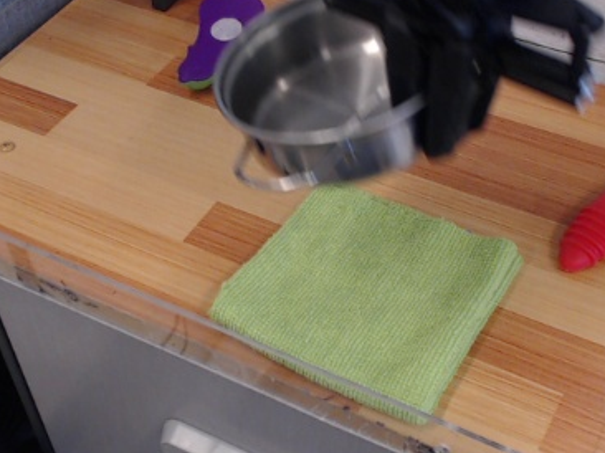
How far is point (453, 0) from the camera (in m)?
0.318
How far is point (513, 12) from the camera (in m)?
0.309
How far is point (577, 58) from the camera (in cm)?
31.2
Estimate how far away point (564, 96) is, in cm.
31.9
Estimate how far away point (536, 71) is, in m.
0.321
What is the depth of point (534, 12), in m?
0.308
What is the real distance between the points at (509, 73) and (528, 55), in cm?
0.8
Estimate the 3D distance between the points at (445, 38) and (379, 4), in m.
0.028
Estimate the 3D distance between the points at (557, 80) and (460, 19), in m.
0.043
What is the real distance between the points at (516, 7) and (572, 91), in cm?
3.2
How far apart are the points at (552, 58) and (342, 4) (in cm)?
8.1
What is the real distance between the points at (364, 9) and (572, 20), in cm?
8.0
